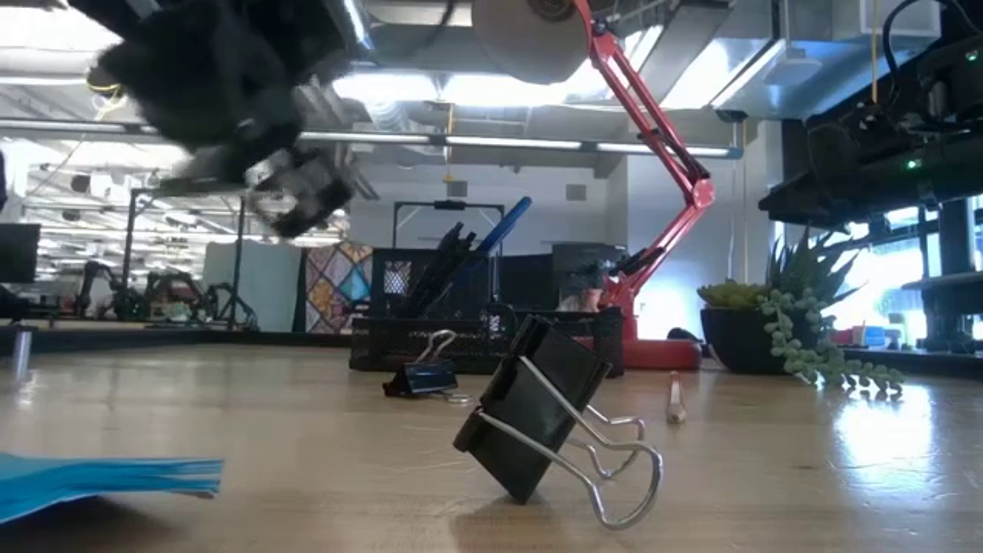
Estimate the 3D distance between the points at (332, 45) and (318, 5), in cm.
2.1
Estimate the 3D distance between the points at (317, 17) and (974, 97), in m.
0.522
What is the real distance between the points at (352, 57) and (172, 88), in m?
0.109
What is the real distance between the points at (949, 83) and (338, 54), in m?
0.511
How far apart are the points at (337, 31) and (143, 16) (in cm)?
8.9
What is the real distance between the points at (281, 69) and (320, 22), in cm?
3.5
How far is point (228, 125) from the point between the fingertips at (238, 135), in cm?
0.5
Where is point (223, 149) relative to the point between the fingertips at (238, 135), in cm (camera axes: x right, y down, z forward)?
-1.1, 0.3, 0.9
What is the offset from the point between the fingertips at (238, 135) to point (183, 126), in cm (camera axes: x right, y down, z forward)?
-3.1, -0.8, 1.6
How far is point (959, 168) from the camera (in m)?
0.425
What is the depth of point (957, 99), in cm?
43.1
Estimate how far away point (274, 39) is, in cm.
26.9
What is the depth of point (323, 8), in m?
0.264
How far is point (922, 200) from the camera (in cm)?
45.4
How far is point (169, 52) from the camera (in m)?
0.222
